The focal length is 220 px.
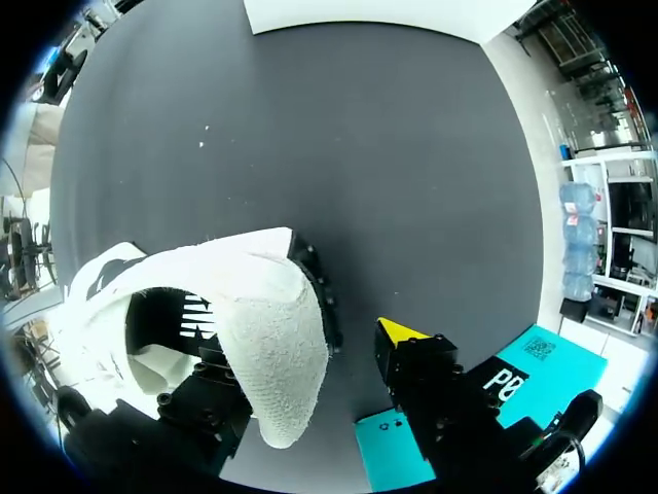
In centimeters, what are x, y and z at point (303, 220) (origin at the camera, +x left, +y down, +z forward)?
(1.9, -1.6, 15.2)

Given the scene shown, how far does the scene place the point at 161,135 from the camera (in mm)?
131

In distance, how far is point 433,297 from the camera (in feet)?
0.55

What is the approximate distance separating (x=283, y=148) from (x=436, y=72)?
0.18 metres

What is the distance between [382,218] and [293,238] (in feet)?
0.22

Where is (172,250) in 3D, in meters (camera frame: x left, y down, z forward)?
(0.127, 0.006, 0.141)

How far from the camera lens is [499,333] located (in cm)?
18.5

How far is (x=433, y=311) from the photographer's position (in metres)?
0.17

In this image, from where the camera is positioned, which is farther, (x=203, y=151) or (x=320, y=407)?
(x=320, y=407)

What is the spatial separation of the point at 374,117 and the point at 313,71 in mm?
67

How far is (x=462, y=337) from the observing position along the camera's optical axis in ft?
0.58

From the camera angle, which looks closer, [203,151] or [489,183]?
[203,151]

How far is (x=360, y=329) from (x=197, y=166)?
0.18 meters

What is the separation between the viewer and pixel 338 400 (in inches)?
6.63

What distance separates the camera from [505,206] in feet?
0.56

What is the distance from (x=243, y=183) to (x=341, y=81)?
0.381 ft

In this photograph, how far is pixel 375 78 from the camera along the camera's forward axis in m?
0.15

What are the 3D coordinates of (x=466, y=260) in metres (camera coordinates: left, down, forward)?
(-0.122, 0.016, 0.170)

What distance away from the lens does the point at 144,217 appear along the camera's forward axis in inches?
5.34

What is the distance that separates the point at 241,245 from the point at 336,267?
0.07 meters

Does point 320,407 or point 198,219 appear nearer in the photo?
point 198,219
